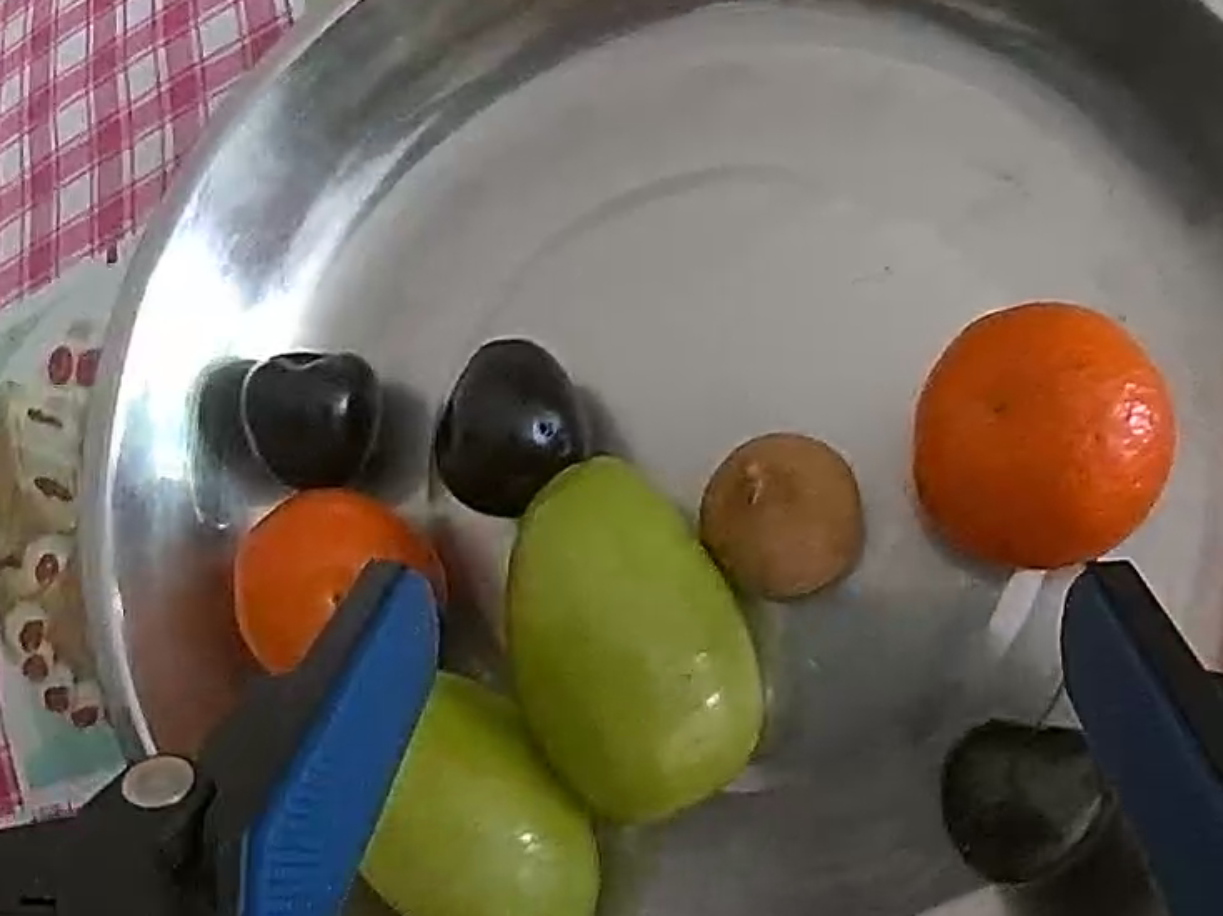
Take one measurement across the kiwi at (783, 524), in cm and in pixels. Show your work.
Actual size ~ 2.6 cm
Opposite edges: (755, 438), (807, 594)
Size in the image = sqrt((807 - 755)**2 + (594 - 438)**2) = 164 px
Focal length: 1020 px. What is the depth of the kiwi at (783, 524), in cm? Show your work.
Distance from the camera = focal length * actual size / size in the image = 1020 * 2.6 / 164 = 16.2 cm
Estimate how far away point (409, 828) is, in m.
0.130
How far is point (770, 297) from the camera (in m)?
0.188
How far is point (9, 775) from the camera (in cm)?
17.6
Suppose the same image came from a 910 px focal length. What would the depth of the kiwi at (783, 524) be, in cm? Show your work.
Distance from the camera = focal length * actual size / size in the image = 910 * 2.6 / 164 = 14.4 cm
